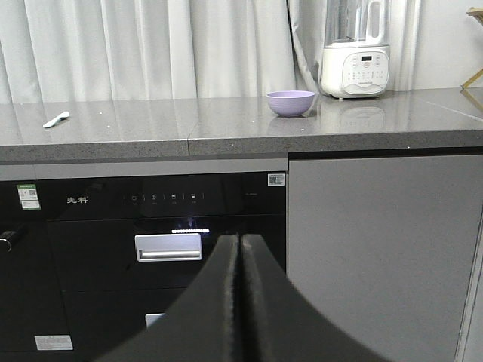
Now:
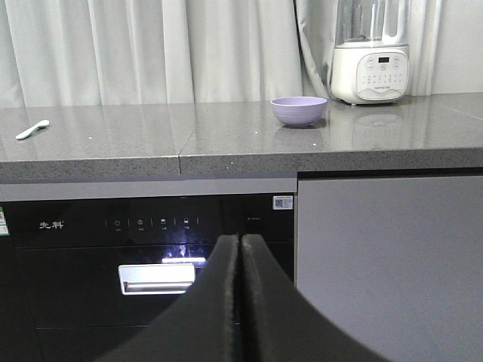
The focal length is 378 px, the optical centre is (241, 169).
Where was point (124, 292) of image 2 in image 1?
[139, 260]
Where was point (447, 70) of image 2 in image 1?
[427, 68]
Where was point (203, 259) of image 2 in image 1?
[207, 231]
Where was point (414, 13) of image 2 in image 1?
[395, 17]
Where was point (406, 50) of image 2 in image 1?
[387, 50]
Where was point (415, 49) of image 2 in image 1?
[396, 49]
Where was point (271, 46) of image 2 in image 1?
[267, 47]
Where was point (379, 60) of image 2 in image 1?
[363, 59]
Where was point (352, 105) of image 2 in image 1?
[339, 99]
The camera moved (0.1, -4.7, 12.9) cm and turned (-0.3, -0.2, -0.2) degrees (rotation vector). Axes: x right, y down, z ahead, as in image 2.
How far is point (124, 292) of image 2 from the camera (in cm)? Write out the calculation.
Match in image 1: (139, 260)
Lens distortion: small
With the camera's turn undone = (139, 260) rotated by (0.3, 0.2, 0.2) degrees = (140, 257)
Shift in y = 257 − 292 = -35 px
Pixels from centre = 257 − 169 = 88 px
Depth = (focal length × move down − pixels from centre × move ahead) ÷ shift = (378 × (-4.7) − 88 × 12.9) ÷ (-35) = (-1776.6 − 1135.2) ÷ (-35) = -2911.8 ÷ (-35) = 83.2 cm
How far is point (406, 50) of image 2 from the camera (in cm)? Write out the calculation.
Match in image 1: (387, 50)
Lens distortion: small
With the camera's turn undone = (387, 50) rotated by (0.3, 0.2, 0.2) degrees = (389, 48)
Shift in x = 389 − 406 = -17 px
Pixels from centre = 389 − 241 = 148 px
Depth = (focal length × move right − pixels from centre × move ahead) ÷ shift = (378 × 0.1 − 148 × 12.9) ÷ (-17) = (37.8 − 1909.2) ÷ (-17) = -1871.4 ÷ (-17) = 110.1 cm
